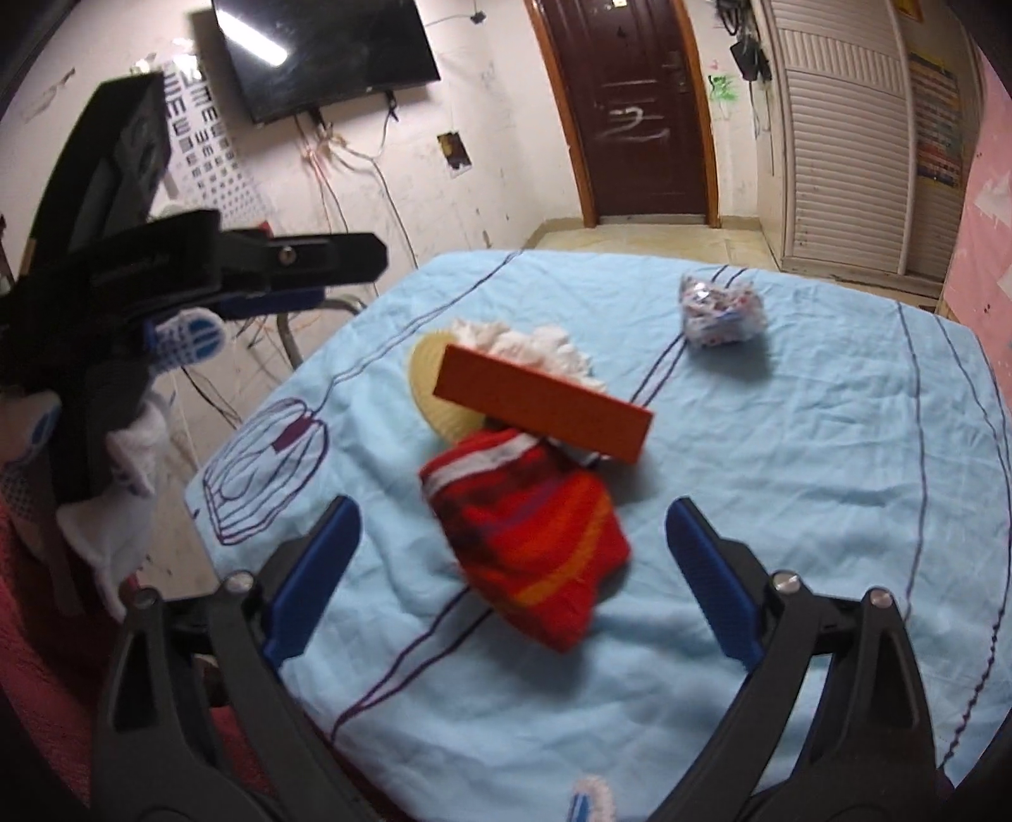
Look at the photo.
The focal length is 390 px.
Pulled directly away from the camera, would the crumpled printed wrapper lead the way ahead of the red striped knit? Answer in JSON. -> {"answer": "yes"}
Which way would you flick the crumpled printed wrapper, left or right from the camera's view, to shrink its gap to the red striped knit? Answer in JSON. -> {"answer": "left"}
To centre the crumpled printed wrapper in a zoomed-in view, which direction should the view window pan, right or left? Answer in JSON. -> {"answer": "right"}
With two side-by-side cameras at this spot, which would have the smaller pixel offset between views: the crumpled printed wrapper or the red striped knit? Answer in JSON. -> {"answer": "the crumpled printed wrapper"}
